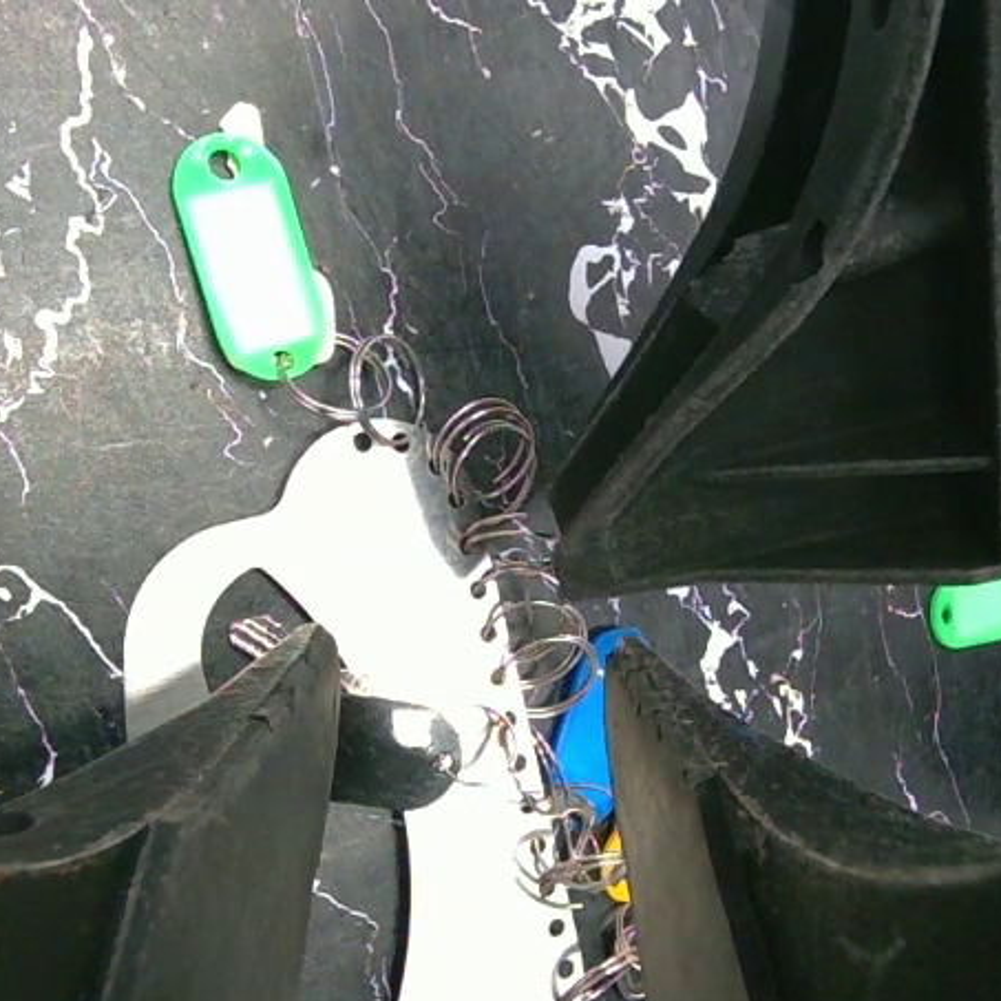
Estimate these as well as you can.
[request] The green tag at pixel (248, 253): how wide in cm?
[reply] Somewhere near 2.2 centimetres.
